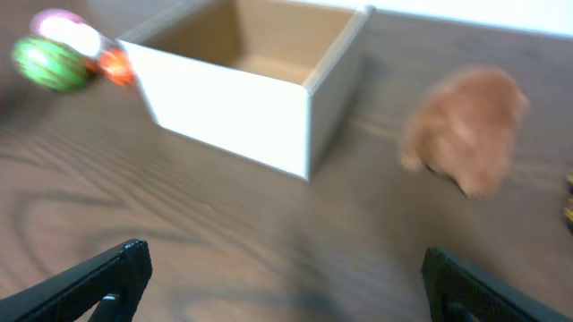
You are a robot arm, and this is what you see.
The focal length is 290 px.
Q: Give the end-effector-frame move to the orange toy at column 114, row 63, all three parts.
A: left: 9.0 in, up: 1.1 in, forward: 13.0 in
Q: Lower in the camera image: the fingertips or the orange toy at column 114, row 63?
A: the fingertips
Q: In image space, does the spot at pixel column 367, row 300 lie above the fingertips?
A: no
